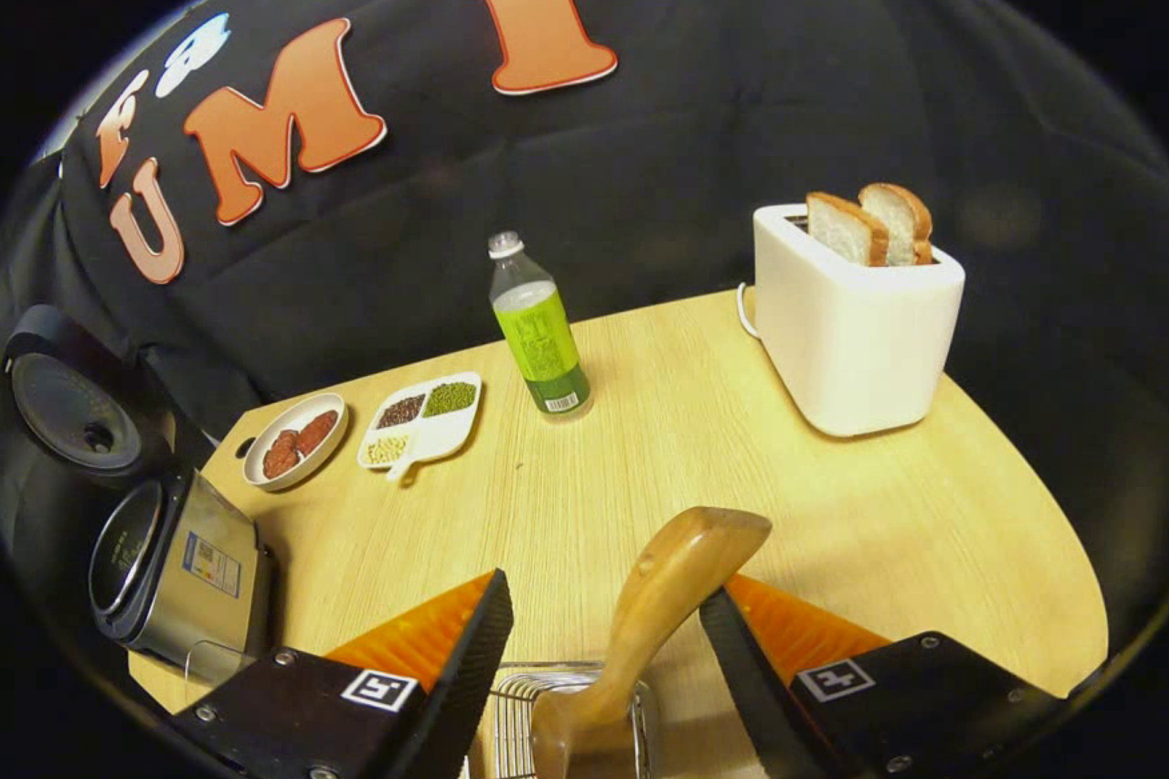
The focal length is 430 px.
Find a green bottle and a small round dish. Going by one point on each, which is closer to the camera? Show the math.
Green bottle: pixel (522, 288), depth ~ 34.4 cm
Small round dish: pixel (327, 402), depth ~ 55.7 cm
Depths: 34.4 < 55.7
Closer to the camera: green bottle
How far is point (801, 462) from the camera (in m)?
0.30
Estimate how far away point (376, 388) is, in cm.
59.2
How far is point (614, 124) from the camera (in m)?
0.45
